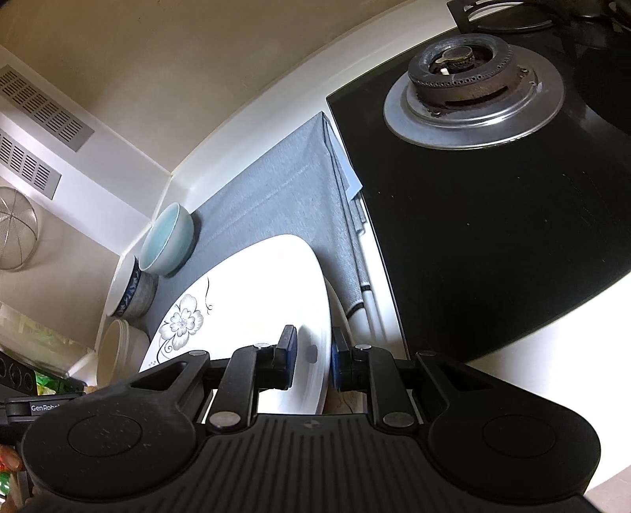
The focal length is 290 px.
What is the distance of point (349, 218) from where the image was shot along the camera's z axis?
238mm

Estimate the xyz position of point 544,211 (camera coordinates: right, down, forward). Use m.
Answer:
(0.142, -0.032, 0.139)

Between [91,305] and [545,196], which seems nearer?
[545,196]

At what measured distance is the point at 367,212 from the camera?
0.232 metres

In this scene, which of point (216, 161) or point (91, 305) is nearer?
point (91, 305)

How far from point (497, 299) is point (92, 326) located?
0.592 metres

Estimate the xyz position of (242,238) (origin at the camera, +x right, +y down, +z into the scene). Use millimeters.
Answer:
(-84, -28, 332)

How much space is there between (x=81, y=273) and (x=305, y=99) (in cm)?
52.7

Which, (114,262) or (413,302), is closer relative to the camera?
(413,302)

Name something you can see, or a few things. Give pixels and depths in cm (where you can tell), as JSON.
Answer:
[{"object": "black glass hob", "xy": [493, 237]}, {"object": "gas burner", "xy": [469, 87], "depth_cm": 18.4}, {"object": "plate", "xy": [252, 292], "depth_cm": 19.1}]

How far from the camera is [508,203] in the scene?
15.7cm

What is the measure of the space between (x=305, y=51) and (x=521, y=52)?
344 millimetres

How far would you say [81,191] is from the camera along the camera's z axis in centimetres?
39.3

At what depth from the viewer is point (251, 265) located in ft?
0.651

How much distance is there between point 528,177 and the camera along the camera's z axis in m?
0.154

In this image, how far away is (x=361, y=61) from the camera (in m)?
0.398

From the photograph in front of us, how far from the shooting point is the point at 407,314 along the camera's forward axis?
0.561ft

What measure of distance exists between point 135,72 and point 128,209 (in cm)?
25.9
